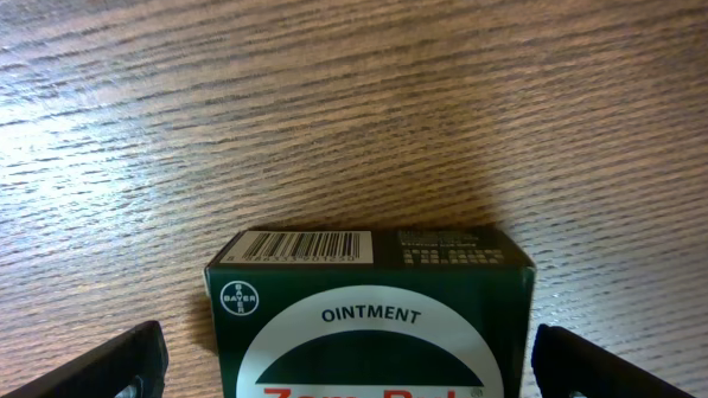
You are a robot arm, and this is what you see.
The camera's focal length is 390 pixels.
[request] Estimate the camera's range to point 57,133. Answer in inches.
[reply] 3.7 inches.
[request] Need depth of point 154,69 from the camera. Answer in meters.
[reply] 0.091 meters.
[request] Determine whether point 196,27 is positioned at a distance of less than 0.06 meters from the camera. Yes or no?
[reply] No.
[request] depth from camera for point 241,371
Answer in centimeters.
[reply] 7.9 centimeters.
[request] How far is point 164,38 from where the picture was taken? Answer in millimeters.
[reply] 89 millimeters.
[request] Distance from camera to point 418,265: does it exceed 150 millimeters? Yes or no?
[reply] No.
